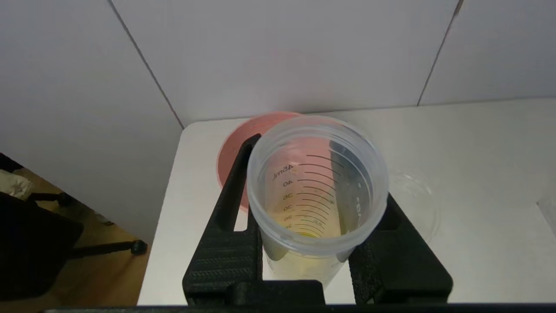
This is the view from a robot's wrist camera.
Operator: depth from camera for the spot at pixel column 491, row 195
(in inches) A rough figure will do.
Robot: 14 in
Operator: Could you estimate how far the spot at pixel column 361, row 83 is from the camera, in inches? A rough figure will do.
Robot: 16 in
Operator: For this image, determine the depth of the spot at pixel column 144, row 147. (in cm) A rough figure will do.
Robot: 56 cm
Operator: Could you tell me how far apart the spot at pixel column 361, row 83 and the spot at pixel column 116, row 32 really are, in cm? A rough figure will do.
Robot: 34 cm
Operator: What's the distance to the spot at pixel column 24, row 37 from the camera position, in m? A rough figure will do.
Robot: 0.35 m
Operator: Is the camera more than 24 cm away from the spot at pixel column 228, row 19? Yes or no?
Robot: yes
